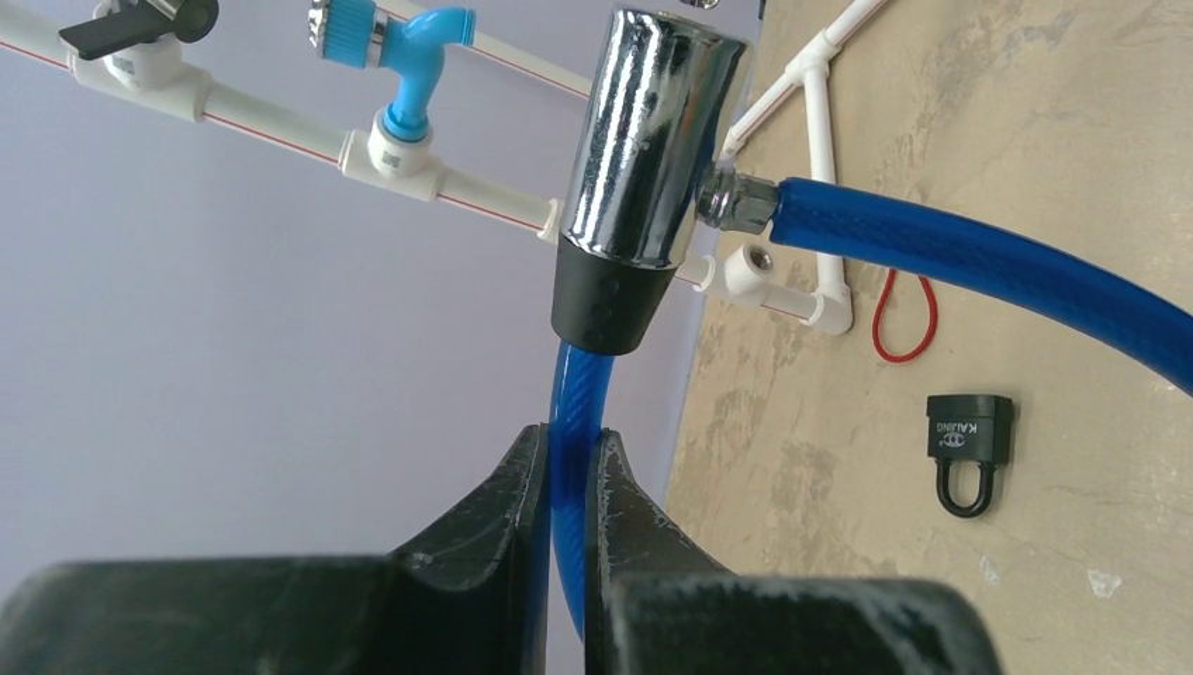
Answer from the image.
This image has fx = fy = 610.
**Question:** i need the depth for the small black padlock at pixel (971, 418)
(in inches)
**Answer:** 16.9 inches

